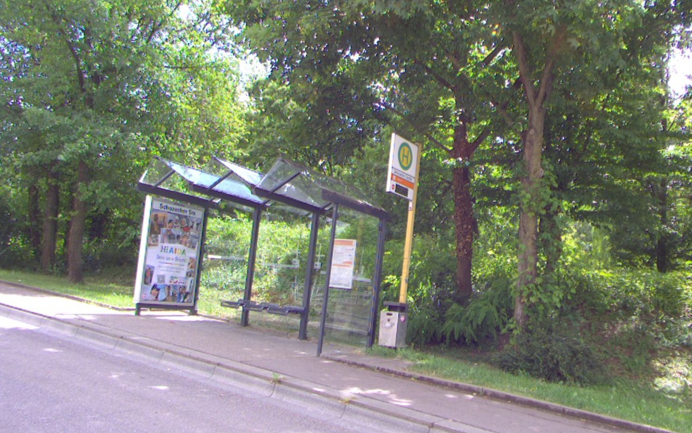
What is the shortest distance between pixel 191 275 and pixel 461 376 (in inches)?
262

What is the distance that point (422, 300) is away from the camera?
13.0m

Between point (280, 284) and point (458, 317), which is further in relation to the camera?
point (280, 284)

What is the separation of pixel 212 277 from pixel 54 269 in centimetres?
558

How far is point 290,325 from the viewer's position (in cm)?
1364

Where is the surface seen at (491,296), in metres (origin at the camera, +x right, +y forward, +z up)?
(3.11, 12.02, -1.63)

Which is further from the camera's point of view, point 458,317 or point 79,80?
point 79,80

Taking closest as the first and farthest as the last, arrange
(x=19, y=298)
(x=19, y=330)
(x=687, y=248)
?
(x=19, y=330) < (x=19, y=298) < (x=687, y=248)

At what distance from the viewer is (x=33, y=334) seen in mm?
8688

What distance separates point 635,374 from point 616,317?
8.11ft

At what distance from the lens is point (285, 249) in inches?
753

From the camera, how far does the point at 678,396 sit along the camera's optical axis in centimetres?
877

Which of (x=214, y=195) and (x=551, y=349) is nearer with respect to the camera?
(x=551, y=349)

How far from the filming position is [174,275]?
1202 cm

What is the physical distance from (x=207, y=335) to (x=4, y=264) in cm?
1340

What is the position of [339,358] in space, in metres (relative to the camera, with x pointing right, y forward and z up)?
(-0.08, 8.42, -2.00)

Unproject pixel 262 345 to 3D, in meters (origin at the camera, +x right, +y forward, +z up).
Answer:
(-1.30, 9.30, -1.99)

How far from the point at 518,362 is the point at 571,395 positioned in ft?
6.77

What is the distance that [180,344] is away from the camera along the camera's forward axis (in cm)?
836

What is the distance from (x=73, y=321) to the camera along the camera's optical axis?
9.40 metres

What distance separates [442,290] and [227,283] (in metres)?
7.53

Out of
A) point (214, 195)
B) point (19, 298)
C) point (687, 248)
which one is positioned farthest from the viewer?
point (687, 248)

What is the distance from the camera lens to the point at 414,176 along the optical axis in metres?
9.75
